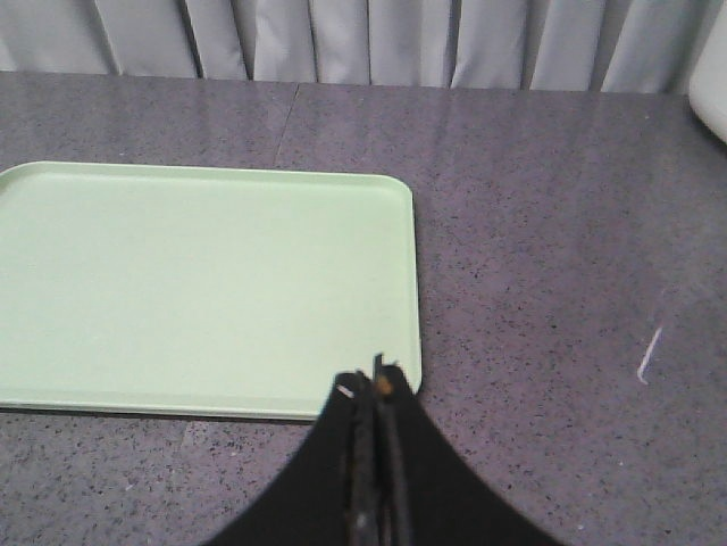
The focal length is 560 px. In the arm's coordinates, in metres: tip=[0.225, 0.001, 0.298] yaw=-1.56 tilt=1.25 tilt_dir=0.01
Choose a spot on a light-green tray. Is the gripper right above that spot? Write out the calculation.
Light-green tray: pixel (187, 290)
Spot straight below the gripper: below the picture
Offset right in the picture ≈ -0.134 m
Offset up in the picture ≈ 0.237 m
Picture right, in the arm's axes = (cos(yaw), sin(yaw)) = (cos(-1.56), sin(-1.56)) = (0.011, -1.000)
Picture up, in the arm's axes = (-sin(yaw), cos(yaw)) = (1.000, 0.011)
Move = offset right × picture right + offset up × picture up = -0.134 × (0.011, -1.000) + 0.237 × (1.000, 0.011) = (0.236, 0.137) m
Goal = tip + move = (0.225, 0.001) + (0.236, 0.137) = (0.461, 0.138) m
Distance to move = √(0.236² + 0.137²) = 0.273 m
Lined up (within 0.02 m)? 0.273 ≥ 0.02, so no
